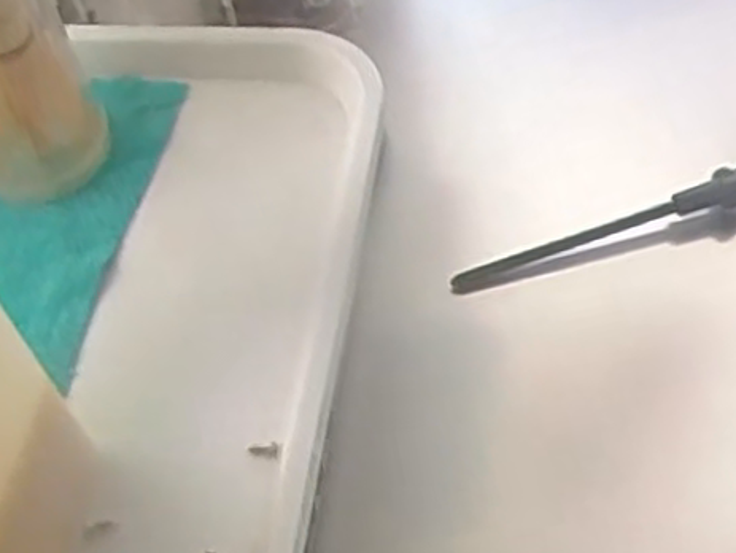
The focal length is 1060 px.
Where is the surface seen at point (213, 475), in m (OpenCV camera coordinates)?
(-0.053, 0.068, 0.368)

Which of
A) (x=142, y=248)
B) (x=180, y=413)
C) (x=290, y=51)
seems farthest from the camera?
(x=290, y=51)

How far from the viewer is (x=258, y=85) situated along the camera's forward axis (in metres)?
0.476

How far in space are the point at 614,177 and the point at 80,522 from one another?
53.6 cm

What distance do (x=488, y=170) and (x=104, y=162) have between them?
1.257ft

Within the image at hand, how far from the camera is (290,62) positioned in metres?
0.471

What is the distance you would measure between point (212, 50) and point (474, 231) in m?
0.370

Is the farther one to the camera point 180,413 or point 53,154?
point 53,154

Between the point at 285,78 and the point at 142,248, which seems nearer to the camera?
the point at 142,248

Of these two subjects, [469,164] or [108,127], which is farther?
[469,164]

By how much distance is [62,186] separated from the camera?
0.444 m

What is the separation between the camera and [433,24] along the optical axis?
2.268 feet

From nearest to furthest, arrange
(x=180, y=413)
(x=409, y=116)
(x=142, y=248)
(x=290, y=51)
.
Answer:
(x=180, y=413), (x=142, y=248), (x=290, y=51), (x=409, y=116)

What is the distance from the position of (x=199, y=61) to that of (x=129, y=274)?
0.114m

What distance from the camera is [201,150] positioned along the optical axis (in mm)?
453

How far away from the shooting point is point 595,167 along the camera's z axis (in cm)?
77.8

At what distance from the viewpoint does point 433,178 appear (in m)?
0.775

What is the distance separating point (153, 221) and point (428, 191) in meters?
0.377

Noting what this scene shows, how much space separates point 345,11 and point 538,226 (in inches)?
13.72

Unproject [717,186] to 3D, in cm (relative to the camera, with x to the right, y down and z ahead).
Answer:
(13.7, -3.5, 40.9)

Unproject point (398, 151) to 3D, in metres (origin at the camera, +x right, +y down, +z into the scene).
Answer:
(0.022, -0.090, 0.756)

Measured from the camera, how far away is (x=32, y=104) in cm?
45.1

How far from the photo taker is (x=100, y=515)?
1.170 ft
